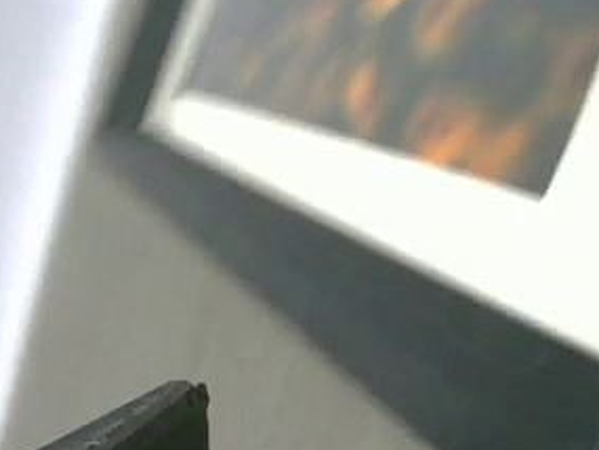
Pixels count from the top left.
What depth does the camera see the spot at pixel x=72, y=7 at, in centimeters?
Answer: 61.3 centimeters.
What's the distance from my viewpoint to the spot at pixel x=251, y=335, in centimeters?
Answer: 47.5 centimeters.
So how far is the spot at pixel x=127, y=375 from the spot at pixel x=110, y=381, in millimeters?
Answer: 19 millimeters.
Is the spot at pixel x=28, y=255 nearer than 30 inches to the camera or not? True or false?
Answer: True.
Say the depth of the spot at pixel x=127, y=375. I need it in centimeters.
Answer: 55.3 centimeters.
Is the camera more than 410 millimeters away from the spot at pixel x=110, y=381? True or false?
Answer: True.
